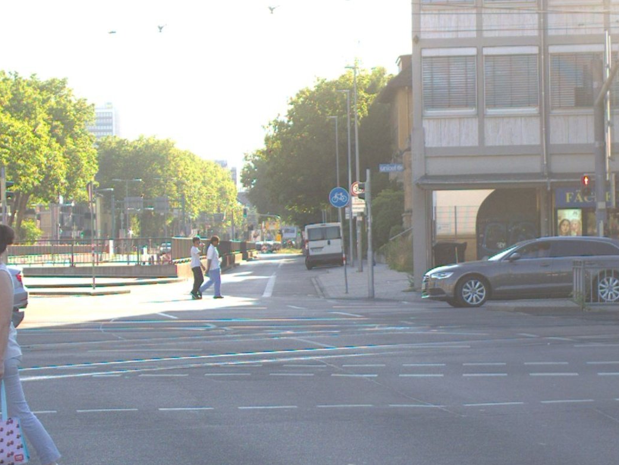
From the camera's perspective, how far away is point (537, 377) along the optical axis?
2147 centimetres

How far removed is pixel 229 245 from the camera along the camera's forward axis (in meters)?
55.6

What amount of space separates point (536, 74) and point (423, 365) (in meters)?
35.5

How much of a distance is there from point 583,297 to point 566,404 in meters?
22.8

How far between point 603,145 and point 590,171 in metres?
0.81

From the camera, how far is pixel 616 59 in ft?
174

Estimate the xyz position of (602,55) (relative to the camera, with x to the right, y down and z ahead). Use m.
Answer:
(8.31, -4.98, 57.91)

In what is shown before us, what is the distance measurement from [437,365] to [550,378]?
2154 millimetres

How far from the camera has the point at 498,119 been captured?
58171 mm

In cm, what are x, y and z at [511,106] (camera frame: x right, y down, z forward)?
(574, -355, 5807)

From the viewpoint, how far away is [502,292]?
42649mm

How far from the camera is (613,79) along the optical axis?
5312 centimetres

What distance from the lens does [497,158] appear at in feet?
191

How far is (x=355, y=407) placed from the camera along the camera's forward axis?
58.9 feet

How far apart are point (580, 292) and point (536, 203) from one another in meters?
19.9

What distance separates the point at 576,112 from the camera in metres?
57.9

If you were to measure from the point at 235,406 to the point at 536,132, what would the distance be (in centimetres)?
4083

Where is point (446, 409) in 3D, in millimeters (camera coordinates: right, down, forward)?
(1205, 1543, 17901)
